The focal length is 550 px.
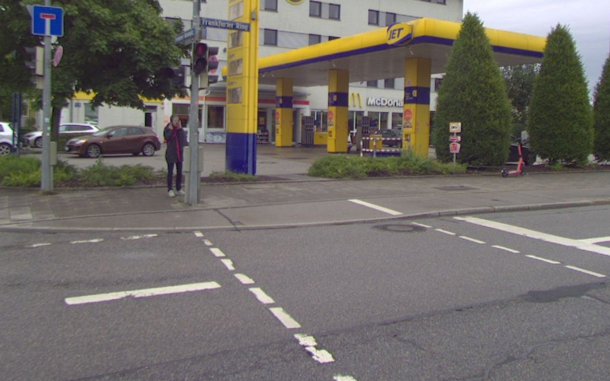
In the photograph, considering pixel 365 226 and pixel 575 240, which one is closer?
pixel 575 240

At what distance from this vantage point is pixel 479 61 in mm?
18848

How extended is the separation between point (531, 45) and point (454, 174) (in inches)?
374

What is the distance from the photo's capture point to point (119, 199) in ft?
36.5

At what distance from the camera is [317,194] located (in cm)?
1267

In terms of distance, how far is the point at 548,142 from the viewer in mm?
21788

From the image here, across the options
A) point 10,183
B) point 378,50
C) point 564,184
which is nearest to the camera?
point 10,183

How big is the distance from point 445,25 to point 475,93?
383 centimetres

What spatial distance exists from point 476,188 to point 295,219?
6750 millimetres

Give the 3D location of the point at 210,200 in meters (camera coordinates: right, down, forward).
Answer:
(-1.93, 0.20, 11.29)

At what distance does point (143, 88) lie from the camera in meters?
13.7

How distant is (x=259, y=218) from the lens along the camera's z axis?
9904mm

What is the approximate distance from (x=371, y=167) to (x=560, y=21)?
11.4 m

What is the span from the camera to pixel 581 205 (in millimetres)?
12654

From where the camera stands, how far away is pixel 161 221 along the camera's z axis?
30.7ft

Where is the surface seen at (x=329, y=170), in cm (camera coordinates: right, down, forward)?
(72, -58, 1645)

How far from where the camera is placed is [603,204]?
13234 millimetres

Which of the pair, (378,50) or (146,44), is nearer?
(146,44)

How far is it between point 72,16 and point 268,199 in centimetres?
735

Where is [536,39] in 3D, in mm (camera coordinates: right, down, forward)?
(9604, -6053, 22758)

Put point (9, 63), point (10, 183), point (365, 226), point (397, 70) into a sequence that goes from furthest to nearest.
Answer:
1. point (397, 70)
2. point (9, 63)
3. point (10, 183)
4. point (365, 226)

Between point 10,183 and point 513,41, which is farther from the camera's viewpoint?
point 513,41

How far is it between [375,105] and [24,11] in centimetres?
3929
